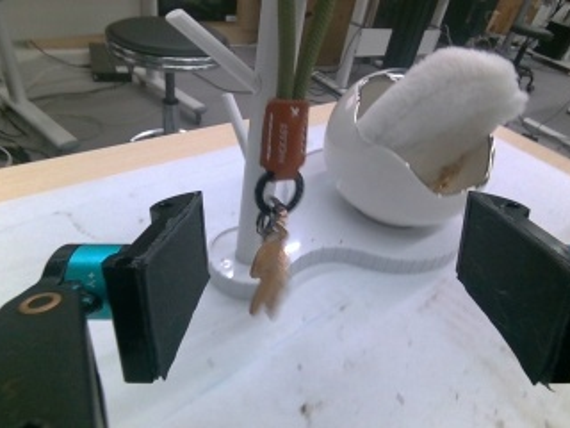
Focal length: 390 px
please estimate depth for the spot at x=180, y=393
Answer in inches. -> around 8.0 in
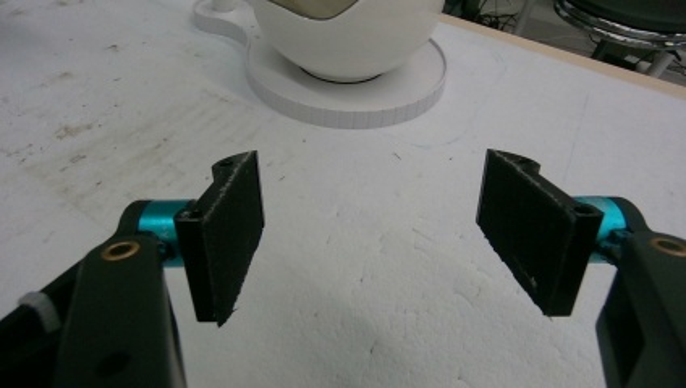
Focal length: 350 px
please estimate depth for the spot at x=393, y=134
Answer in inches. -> around 9.7 in
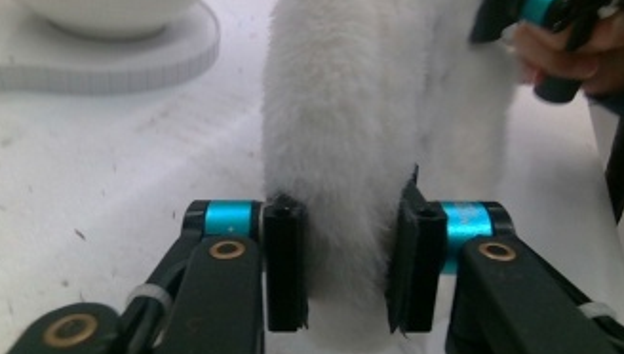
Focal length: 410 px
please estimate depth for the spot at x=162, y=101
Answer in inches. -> around 9.3 in
